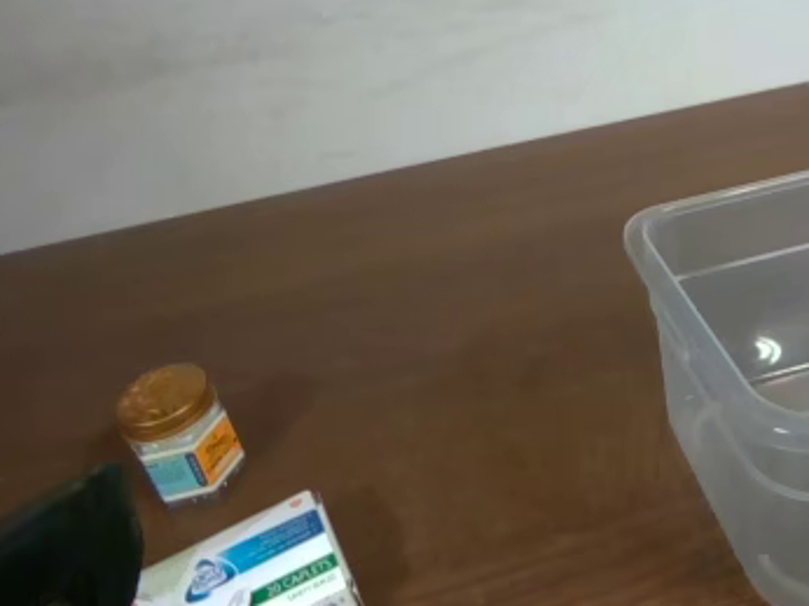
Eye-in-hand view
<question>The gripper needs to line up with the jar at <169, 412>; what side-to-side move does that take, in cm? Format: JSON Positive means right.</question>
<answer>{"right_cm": -14.2}</answer>
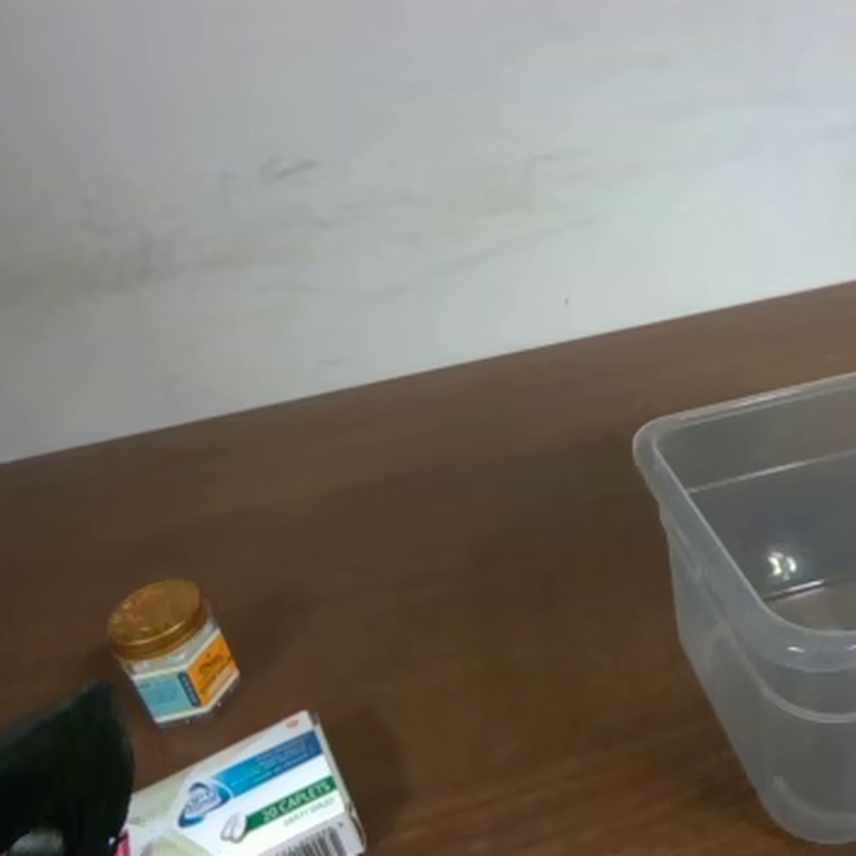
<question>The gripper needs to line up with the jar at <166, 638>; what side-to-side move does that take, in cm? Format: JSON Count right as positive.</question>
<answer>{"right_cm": -14.0}</answer>
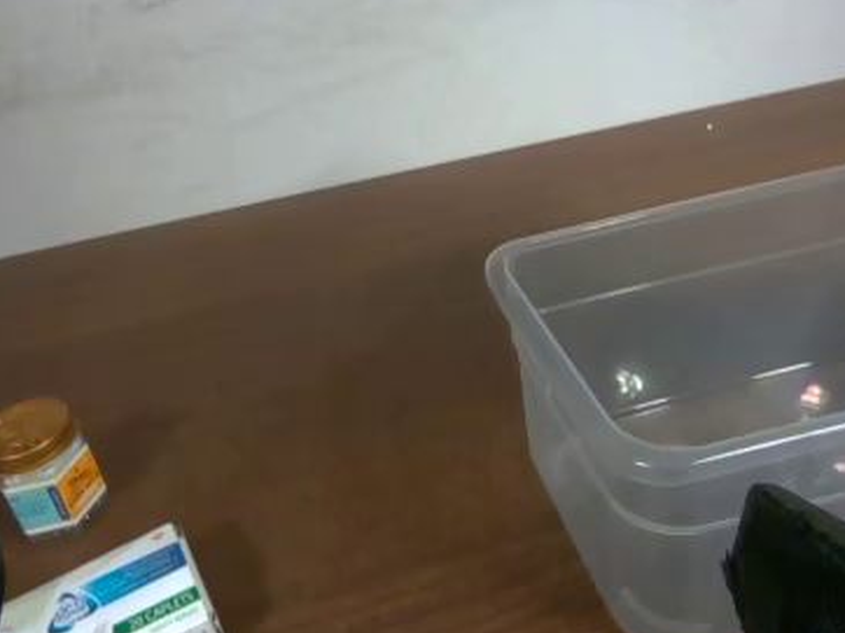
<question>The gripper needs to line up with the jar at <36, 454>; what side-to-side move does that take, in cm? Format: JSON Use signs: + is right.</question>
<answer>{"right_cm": -14.0}</answer>
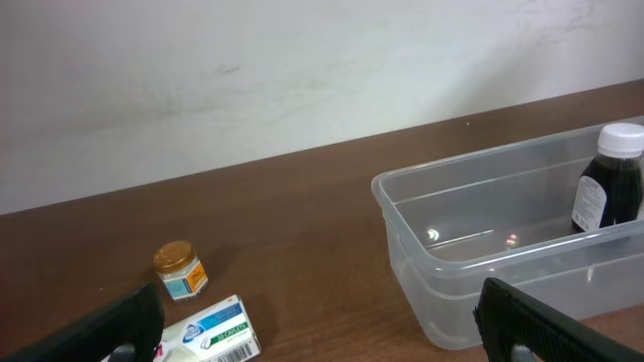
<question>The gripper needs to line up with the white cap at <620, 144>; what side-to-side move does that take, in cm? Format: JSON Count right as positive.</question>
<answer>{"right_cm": 24.8}</answer>
